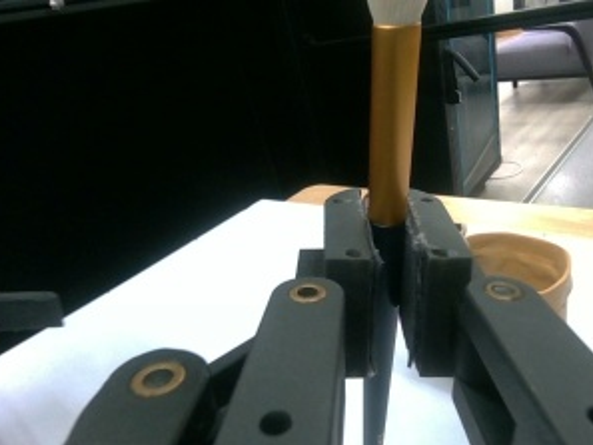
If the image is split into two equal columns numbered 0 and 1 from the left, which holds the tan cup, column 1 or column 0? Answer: Column 1
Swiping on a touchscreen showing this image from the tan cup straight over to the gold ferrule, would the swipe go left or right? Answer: Left
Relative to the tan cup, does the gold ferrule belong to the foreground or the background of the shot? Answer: The foreground
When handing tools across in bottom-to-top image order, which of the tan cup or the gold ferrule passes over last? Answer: The gold ferrule
